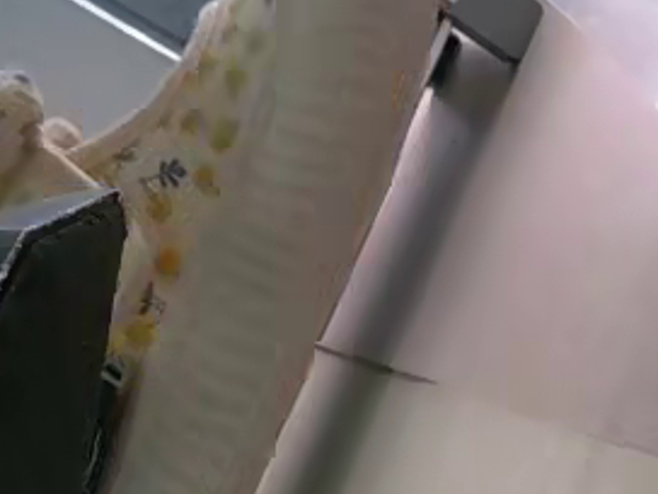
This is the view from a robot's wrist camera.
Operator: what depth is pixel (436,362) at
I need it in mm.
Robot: 430 millimetres
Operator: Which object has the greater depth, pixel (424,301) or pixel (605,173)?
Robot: pixel (424,301)
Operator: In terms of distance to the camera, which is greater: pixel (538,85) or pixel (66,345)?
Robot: pixel (538,85)
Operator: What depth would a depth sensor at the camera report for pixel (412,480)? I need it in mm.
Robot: 401 millimetres
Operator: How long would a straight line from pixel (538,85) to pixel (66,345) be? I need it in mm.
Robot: 419 millimetres
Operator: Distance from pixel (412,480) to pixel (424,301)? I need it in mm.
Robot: 98 millimetres
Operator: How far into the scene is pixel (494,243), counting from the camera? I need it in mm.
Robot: 435 millimetres
